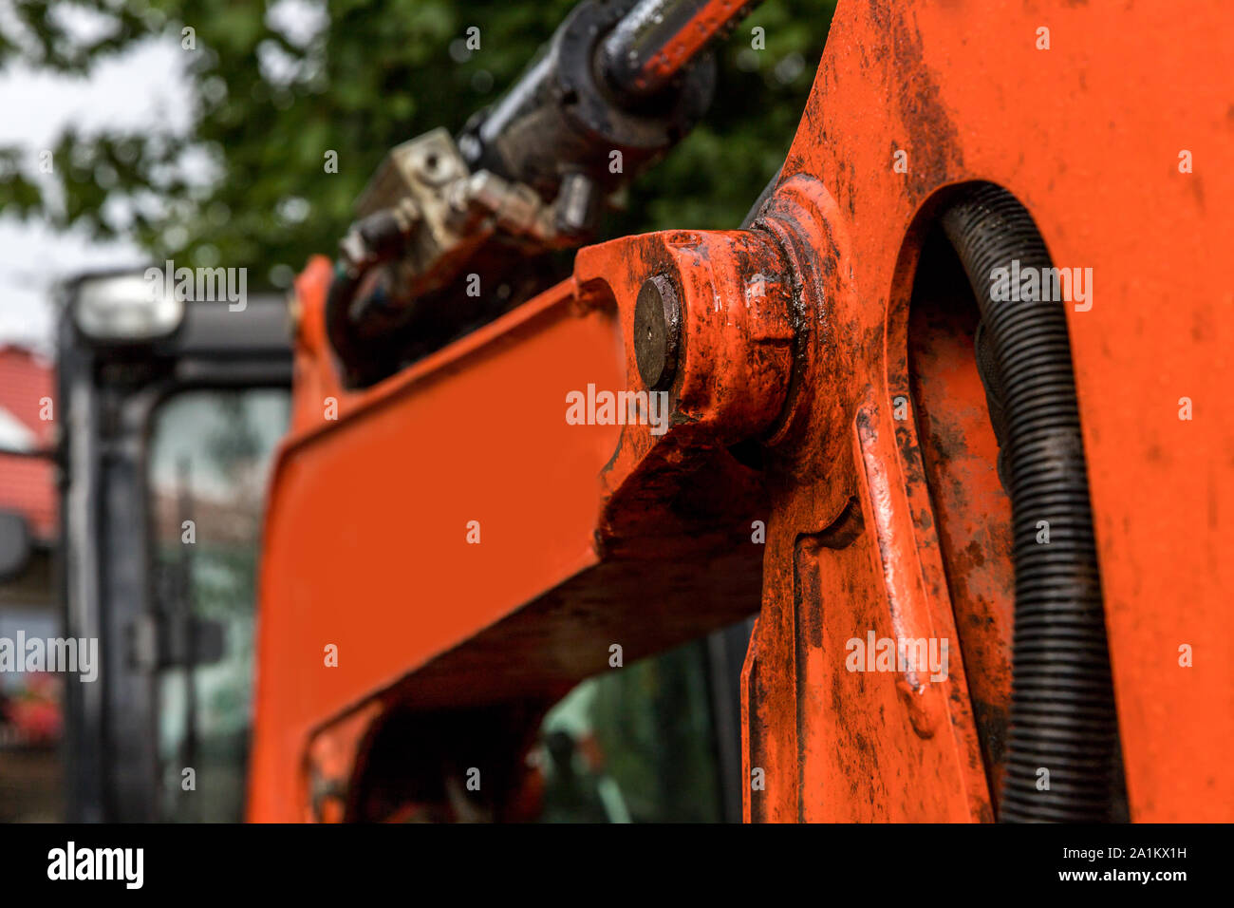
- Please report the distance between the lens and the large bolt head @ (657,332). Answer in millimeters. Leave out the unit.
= 1262
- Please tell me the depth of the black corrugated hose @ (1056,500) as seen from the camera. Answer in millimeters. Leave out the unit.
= 1081
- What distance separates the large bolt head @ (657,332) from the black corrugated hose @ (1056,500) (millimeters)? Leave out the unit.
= 293
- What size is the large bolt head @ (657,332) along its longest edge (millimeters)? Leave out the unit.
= 71
